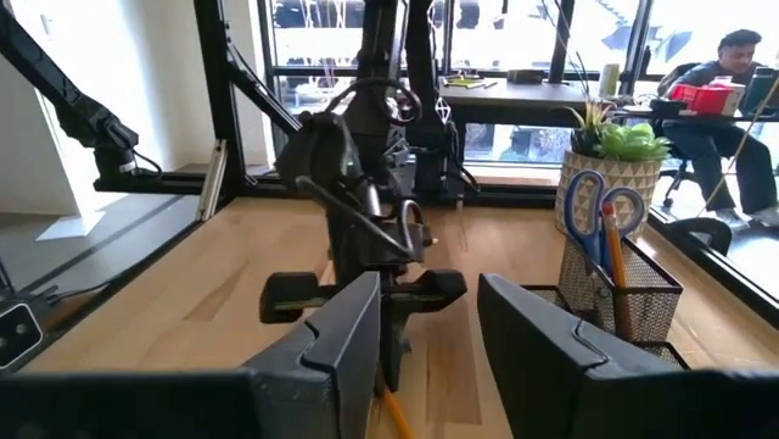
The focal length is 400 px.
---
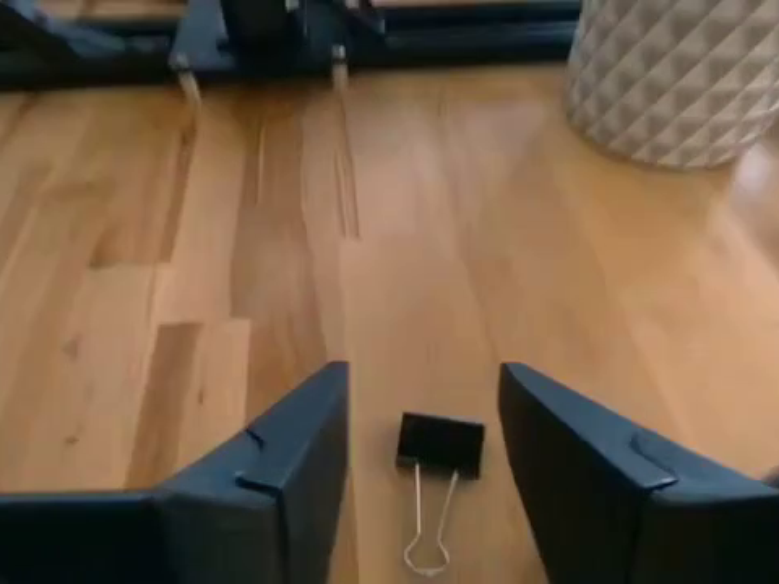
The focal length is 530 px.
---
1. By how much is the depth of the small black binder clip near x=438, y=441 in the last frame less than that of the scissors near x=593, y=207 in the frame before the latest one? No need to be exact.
17 cm
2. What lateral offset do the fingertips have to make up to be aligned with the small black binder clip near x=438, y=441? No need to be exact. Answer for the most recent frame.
right: 1 cm
